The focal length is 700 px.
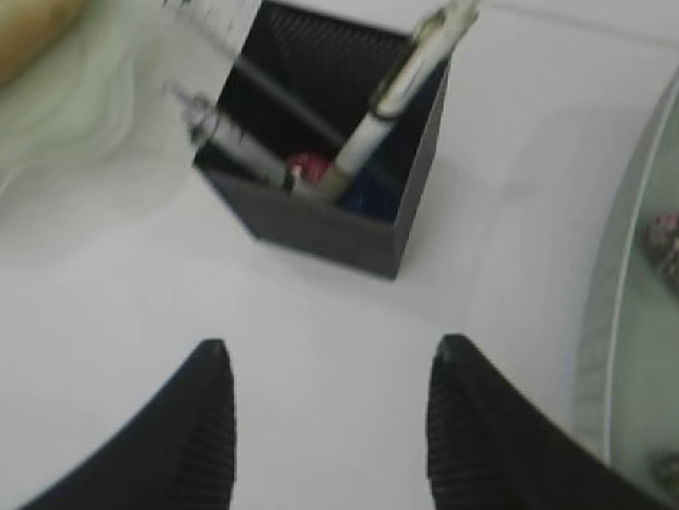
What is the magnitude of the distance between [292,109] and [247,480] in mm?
162

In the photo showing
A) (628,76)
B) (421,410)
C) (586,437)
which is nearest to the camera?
(586,437)

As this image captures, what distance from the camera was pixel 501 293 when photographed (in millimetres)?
324

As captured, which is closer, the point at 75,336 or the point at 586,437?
the point at 586,437

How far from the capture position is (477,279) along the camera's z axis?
12.84 inches

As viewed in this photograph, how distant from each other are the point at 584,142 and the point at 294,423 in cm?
18.9

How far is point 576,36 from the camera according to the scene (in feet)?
1.15

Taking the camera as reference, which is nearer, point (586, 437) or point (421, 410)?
point (586, 437)

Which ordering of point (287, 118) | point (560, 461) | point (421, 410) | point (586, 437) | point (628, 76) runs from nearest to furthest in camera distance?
point (560, 461), point (586, 437), point (287, 118), point (421, 410), point (628, 76)

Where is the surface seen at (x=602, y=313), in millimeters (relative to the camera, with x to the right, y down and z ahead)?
(92, 20, 250)

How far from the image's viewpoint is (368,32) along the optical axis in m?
0.25

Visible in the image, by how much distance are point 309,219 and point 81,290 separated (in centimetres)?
14.6

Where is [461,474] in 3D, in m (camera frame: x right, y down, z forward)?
(0.017, 0.030, 0.100)

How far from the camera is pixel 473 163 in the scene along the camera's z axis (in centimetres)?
33.9

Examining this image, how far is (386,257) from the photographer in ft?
0.92

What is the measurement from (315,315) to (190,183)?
0.300 feet

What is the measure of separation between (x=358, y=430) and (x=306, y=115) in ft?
0.46

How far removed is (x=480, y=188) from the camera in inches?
13.23

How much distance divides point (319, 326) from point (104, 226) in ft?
0.39

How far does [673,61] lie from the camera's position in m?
0.34

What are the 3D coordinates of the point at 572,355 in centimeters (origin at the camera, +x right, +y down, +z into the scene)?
(10.2, 4.4, 31.6)

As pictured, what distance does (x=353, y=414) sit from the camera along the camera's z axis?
31.8cm

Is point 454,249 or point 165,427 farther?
point 454,249
